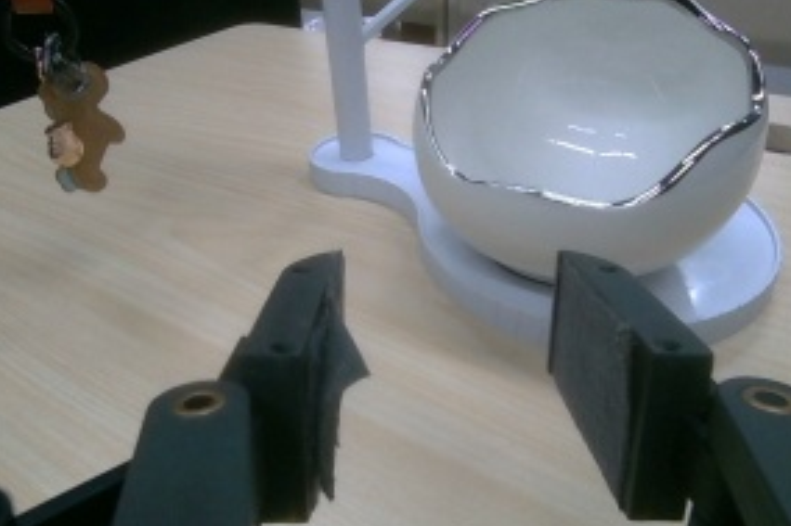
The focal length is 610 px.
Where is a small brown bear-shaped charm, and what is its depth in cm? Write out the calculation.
Pixel: (84, 129)
Endpoints: (47, 141), (113, 120)
Span in the image = sqrt((113 - 47)^2 + (141 - 120)^2) = 69 px
Actual span ≈ 2.8 cm
Distance from the camera = focal length * actual span / span in the image = 610 * 2.8 / 69 = 24.8 cm
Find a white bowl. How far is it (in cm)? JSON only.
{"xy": [594, 112], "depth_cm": 28.5}
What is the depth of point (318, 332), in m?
0.082
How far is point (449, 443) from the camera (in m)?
0.210
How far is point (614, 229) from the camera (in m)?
0.203
